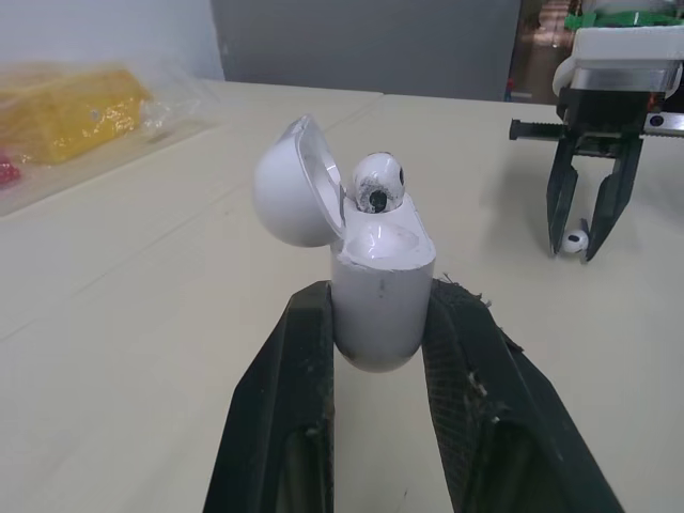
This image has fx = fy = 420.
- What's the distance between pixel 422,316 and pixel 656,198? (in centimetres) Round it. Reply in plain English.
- I'd say 33 cm.
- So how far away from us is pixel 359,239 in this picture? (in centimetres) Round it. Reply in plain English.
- That's 8 cm.
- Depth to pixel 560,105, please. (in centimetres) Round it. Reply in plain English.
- Approximately 24 cm.
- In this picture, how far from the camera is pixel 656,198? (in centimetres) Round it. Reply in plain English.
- It's 31 cm away.
